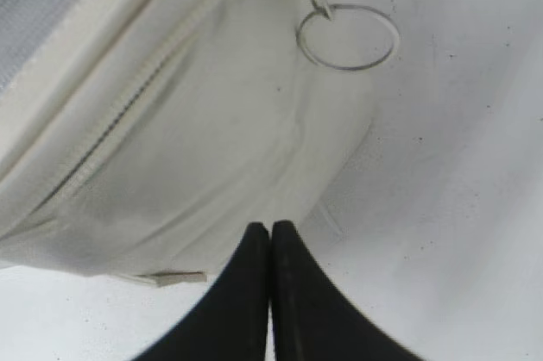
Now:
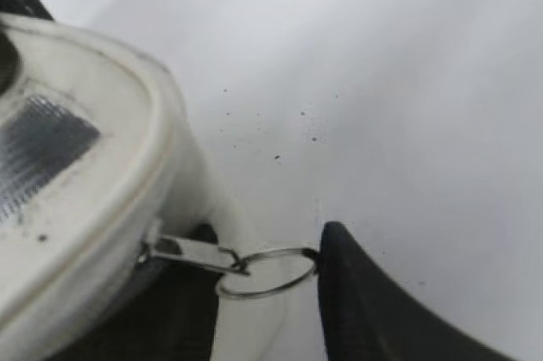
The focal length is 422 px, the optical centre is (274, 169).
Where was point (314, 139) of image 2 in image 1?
out of view
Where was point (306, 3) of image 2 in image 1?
out of view
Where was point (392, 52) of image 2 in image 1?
out of view
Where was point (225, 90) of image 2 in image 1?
out of view
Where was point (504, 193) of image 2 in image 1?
out of view
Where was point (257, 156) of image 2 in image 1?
out of view
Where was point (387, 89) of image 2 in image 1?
out of view
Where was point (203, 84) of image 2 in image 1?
out of view
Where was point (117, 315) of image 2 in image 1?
on the gripper
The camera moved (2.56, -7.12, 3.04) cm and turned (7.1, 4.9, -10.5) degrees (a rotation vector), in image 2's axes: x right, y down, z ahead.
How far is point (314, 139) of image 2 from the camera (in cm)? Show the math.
Same point in image 1: out of view, so can't triangulate
Estimated depth ≈ 18.6 cm
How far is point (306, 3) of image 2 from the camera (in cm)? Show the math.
Same point in image 1: out of view, so can't triangulate
Estimated depth ≈ 21.4 cm
